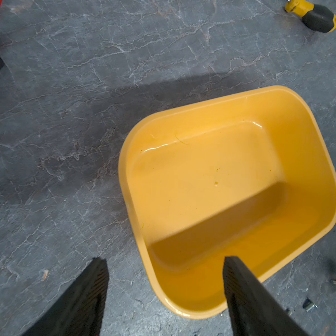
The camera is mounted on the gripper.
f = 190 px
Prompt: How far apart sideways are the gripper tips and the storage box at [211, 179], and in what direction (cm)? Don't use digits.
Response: Right by six centimetres

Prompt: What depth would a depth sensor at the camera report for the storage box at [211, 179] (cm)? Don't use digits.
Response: Twenty-four centimetres

